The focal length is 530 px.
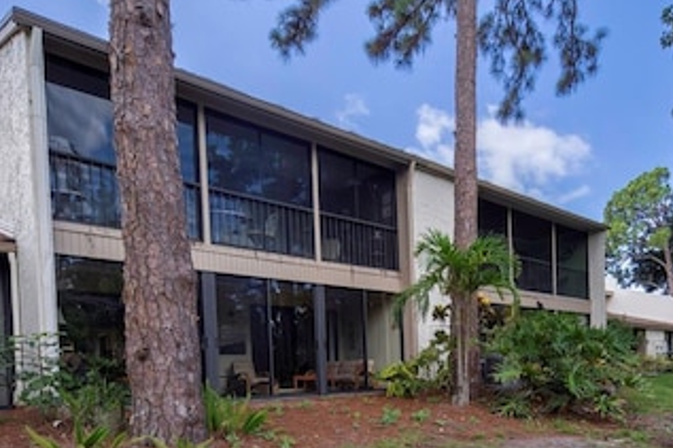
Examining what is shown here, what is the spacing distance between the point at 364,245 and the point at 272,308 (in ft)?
9.18

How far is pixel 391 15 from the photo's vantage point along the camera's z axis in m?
11.0

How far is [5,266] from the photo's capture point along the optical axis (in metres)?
7.65

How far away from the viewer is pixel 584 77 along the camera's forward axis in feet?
37.4

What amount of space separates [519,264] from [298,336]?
504 centimetres

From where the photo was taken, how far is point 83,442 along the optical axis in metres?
3.59

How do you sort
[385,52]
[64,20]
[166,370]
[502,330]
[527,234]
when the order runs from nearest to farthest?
[166,370] → [502,330] → [64,20] → [385,52] → [527,234]

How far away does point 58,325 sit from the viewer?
705 cm

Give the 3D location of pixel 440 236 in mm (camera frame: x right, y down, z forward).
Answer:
(1318, 231, 6742)

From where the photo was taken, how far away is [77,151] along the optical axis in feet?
26.7

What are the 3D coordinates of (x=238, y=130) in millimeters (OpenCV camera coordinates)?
(-1801, -1590, 10157)

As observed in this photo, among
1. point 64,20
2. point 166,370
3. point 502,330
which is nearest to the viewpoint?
point 166,370

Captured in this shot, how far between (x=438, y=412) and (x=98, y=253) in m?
5.33

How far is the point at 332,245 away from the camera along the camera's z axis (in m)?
11.1

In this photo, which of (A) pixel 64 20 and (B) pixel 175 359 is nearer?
(B) pixel 175 359

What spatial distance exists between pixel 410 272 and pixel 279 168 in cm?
385

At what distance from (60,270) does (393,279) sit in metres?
6.94

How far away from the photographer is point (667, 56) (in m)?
12.0

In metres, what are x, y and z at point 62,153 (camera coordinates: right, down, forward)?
(-3.94, -0.91, 7.85)

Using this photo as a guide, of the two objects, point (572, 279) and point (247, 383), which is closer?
point (247, 383)

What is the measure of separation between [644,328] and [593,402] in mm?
24169

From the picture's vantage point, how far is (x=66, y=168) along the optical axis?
26.0 ft

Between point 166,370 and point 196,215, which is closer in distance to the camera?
point 166,370
